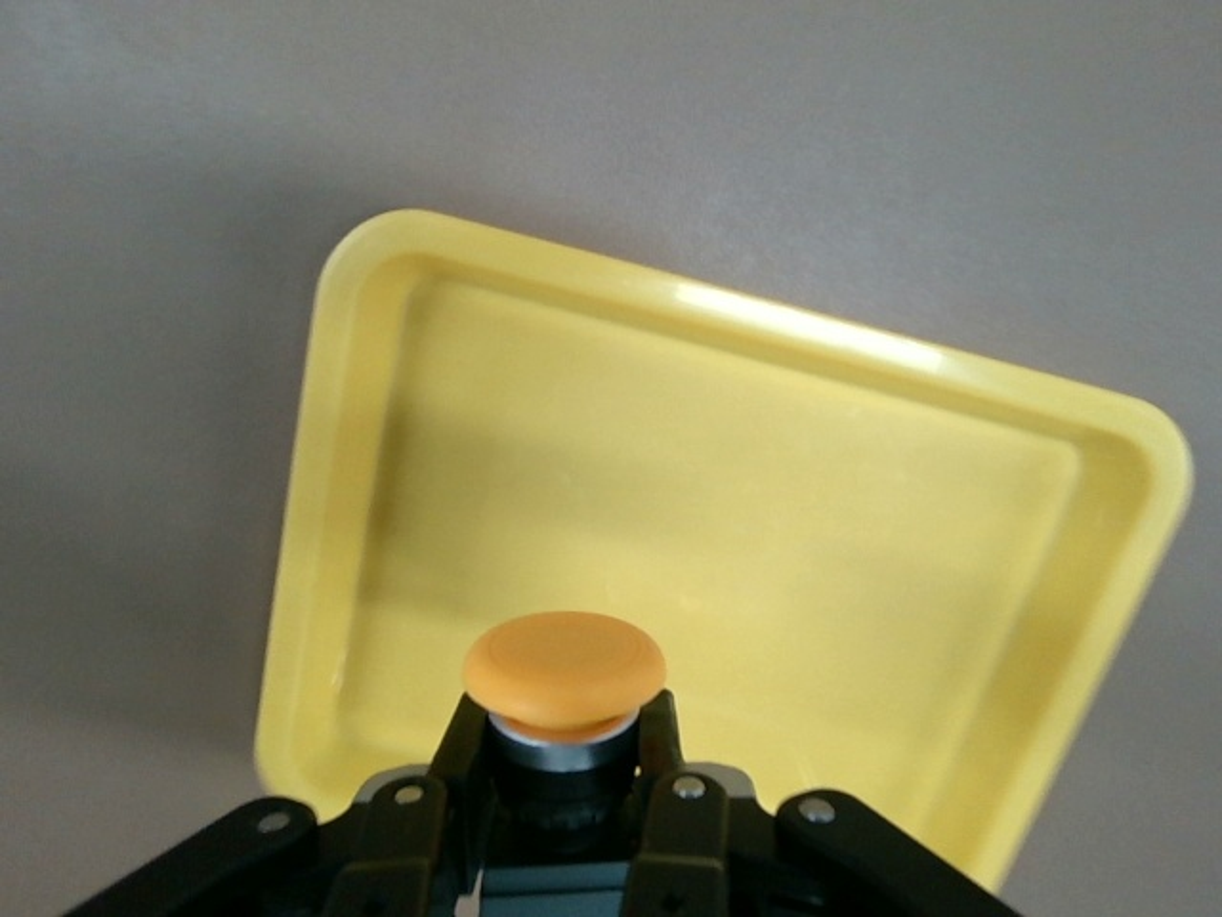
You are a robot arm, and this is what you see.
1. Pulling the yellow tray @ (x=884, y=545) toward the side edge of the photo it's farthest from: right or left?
left
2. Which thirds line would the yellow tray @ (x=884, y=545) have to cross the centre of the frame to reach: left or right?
left
